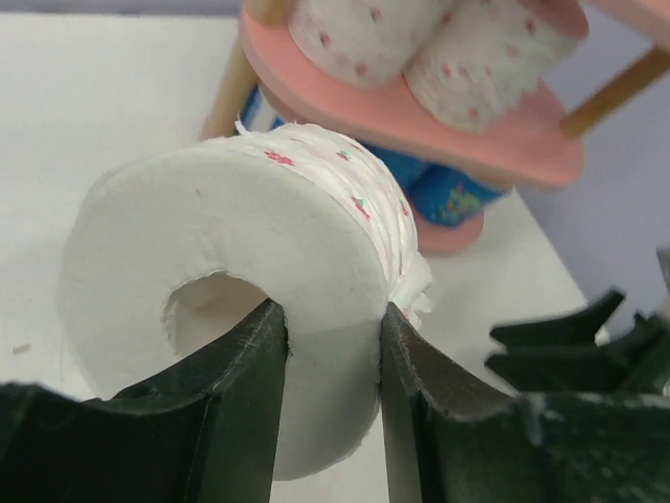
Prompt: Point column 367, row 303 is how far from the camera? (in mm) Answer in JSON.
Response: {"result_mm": 129}

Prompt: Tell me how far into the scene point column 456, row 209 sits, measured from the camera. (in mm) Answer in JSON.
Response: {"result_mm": 555}

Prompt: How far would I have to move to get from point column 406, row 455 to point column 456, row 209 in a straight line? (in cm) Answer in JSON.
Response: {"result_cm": 50.5}

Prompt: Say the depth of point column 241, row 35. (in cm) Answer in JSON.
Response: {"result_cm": 36.0}

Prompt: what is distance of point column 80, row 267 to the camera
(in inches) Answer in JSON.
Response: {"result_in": 5.2}

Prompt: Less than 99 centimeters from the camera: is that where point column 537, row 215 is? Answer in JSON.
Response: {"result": true}

